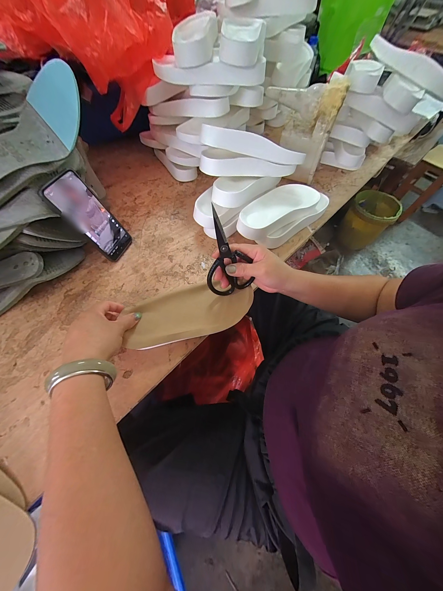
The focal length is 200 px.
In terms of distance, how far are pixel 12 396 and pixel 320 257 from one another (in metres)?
1.504

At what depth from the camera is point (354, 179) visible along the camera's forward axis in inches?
25.04

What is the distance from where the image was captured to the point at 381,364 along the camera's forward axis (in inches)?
7.59

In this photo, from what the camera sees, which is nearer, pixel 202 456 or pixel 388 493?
pixel 388 493

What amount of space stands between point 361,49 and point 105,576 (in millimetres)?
1539

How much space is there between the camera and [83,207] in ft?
1.201

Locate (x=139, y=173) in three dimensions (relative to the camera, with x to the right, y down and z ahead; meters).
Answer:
(-0.248, -0.369, 0.600)

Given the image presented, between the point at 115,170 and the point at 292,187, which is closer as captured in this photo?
the point at 292,187

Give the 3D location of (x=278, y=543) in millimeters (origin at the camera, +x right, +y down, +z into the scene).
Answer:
(97, 420, 337)

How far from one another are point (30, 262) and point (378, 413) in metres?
0.543

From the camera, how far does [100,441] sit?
0.191 metres

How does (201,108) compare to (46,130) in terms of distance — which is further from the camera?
(201,108)

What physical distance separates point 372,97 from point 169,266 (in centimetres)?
65.9

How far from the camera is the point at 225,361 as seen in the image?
860 millimetres

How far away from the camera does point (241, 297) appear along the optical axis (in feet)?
1.224

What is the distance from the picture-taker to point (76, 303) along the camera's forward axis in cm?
38.7

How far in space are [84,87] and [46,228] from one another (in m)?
0.395

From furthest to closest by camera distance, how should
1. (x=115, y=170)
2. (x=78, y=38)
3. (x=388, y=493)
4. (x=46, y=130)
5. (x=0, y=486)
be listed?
(x=115, y=170)
(x=78, y=38)
(x=46, y=130)
(x=0, y=486)
(x=388, y=493)

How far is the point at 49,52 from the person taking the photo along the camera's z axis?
1.405 ft

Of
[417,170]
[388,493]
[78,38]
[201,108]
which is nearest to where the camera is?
[388,493]

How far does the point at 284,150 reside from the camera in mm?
434

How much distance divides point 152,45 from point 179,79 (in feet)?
0.335

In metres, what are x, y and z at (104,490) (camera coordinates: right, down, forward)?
(-0.098, 0.163, 0.167)
